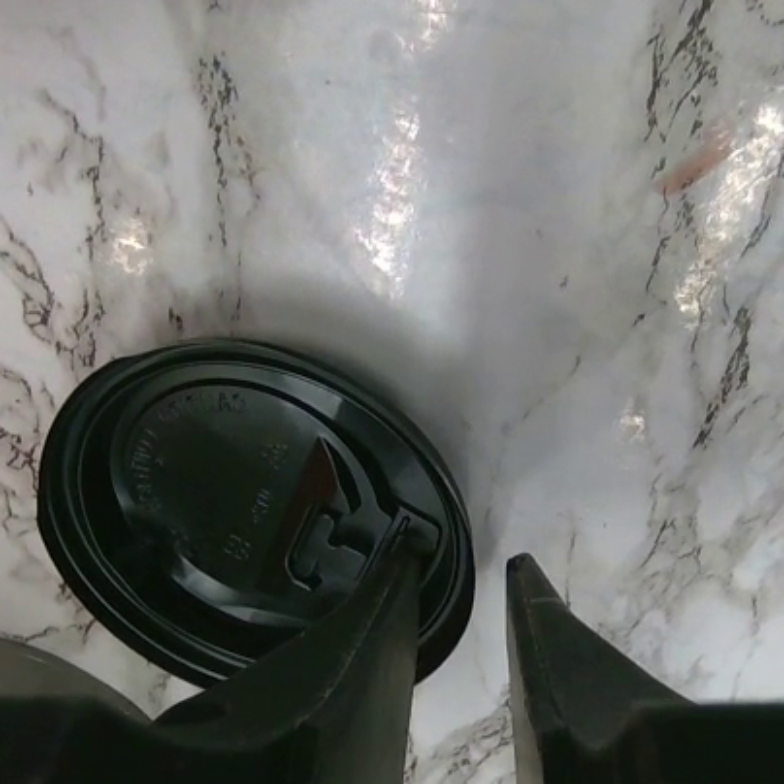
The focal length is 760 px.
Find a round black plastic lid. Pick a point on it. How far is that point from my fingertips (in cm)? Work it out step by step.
Where the fingertips would meet: at (461, 570), depth: about 14.9 cm
Round black plastic lid: at (228, 486), depth: about 16.4 cm
Ahead = object depth - fingertip depth = 16.4 - 14.9 = 1.5 cm
Right of the fingertips: about -5.1 cm
Down from the fingertips: about -1.6 cm
Total distance = sqrt(ahead^2 + right^2 + down^2) = sqrt(1.5^2 + (-5.1)^2 + (-1.6)^2) = 5.6 cm
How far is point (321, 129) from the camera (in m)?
0.130
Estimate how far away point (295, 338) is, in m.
0.151
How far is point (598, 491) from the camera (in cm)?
16.5
